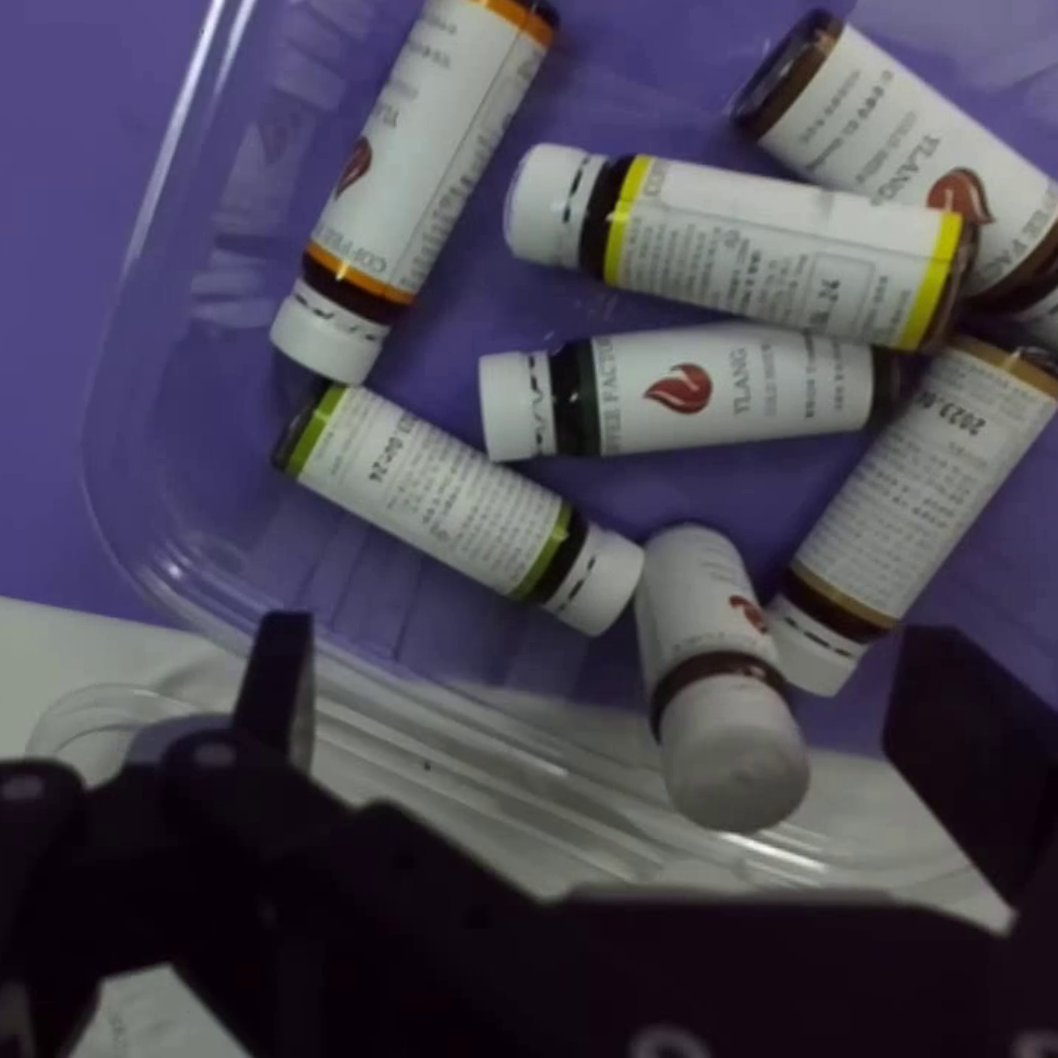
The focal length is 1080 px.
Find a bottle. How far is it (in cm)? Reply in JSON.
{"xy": [476, 46], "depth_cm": 18.8}
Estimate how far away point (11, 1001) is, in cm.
8.2
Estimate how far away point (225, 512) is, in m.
0.247
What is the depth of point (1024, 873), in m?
0.129
